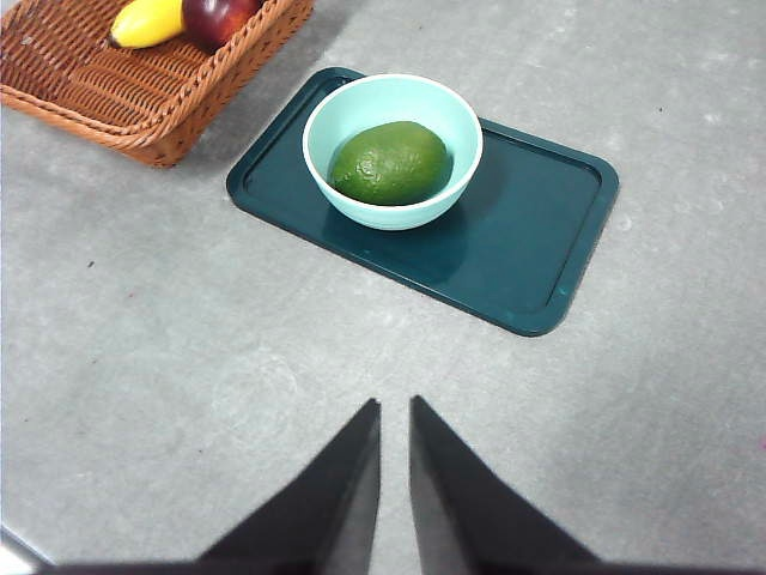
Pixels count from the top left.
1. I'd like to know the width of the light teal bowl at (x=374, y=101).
Approx. 11.7 cm
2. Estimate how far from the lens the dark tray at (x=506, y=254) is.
Approx. 38.3 cm
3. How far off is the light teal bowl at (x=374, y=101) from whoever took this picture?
Approx. 39.1 cm
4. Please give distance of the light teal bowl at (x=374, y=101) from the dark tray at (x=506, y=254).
Approx. 14.6 cm
